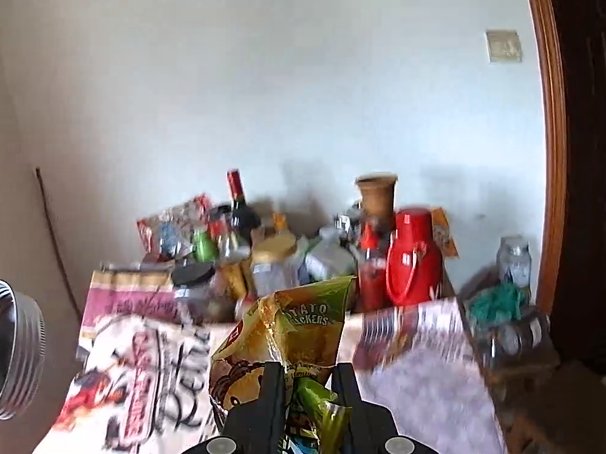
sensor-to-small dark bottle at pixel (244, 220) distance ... 78.8 cm
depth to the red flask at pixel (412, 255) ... 60.1 cm
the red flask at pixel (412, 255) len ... 16.6 cm
